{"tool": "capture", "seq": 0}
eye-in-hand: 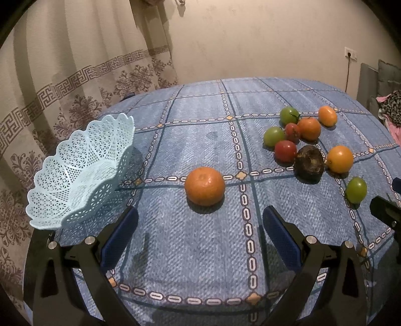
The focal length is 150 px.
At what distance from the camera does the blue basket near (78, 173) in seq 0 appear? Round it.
About 21cm.
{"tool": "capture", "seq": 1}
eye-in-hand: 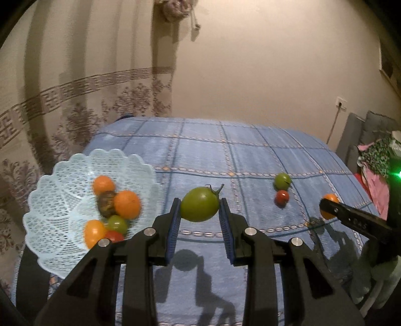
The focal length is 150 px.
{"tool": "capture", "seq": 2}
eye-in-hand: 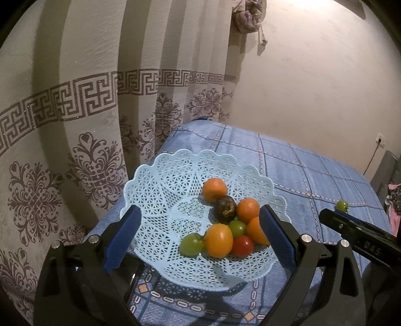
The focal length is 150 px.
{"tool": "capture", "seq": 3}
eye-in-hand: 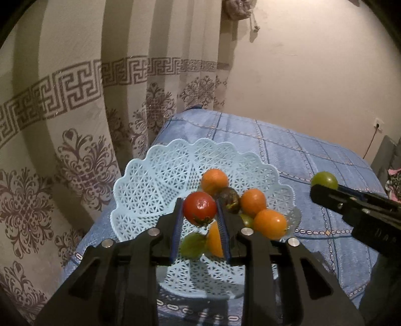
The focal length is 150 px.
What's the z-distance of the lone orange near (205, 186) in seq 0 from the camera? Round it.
It's about 13cm away.
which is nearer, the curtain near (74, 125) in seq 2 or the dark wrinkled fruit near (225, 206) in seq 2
The closer one is the curtain.
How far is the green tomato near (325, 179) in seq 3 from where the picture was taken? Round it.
Close to 11cm.
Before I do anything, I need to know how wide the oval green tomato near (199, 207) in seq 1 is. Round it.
3cm or so.
